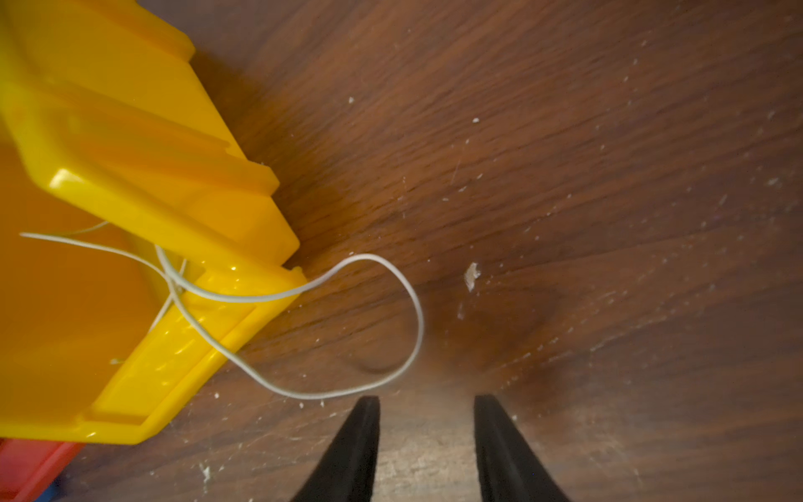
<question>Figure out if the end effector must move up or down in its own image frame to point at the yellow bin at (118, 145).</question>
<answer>Up, in the image.</answer>
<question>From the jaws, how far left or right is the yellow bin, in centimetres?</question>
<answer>My estimate is 8.3 cm left.</answer>
